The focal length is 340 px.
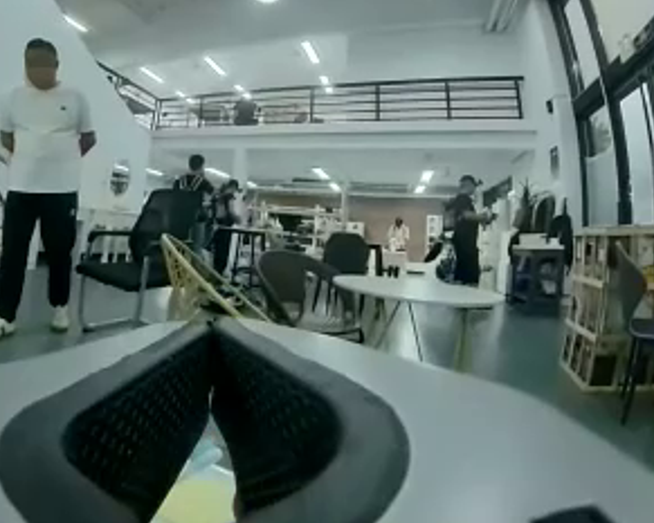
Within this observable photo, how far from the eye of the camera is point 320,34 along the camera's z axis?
546.9 cm

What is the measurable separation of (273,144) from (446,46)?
363.2 centimetres

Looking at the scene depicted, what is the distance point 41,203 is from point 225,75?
6623mm

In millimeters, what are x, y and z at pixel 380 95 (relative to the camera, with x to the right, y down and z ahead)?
(1075, -2819, 5610)

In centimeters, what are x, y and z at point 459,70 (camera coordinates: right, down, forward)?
(249.4, -309.4, 537.2)

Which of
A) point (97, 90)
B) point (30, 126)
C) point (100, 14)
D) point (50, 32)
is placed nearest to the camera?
point (30, 126)

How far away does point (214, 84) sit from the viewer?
6894 mm

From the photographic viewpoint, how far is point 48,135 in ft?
4.176

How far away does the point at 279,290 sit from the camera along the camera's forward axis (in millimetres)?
1705

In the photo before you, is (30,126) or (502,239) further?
(502,239)

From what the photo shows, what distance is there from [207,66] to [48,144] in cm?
643.7

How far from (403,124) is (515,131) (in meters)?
1.804

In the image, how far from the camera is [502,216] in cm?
596.4

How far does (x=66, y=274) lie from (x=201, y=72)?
22.289 feet

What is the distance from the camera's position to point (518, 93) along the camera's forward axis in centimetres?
520.5

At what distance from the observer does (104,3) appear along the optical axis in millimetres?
4627

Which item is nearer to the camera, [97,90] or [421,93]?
[97,90]

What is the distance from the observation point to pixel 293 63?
20.749 ft

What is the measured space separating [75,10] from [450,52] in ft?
26.632

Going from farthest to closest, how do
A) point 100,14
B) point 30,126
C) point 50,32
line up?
point 100,14 > point 50,32 > point 30,126

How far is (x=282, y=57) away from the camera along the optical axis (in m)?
6.152

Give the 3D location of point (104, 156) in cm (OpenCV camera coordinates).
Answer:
(-299.8, -131.3, 377.7)

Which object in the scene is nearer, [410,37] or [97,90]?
[97,90]
